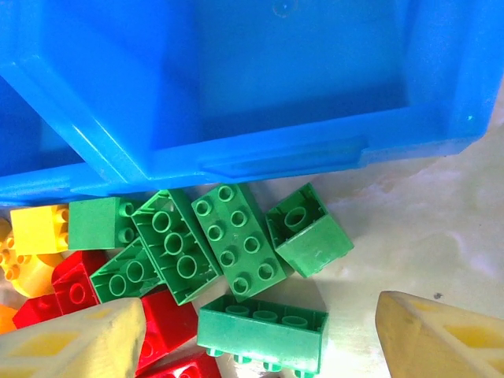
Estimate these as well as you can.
I need the width of the green cube-shaped brick near (309, 231). Give it in cm. Don't use digits.
three centimetres

How far is the long green brick near (264, 331) from me, looking through this camera in cm? Don't use digits.
fifteen centimetres

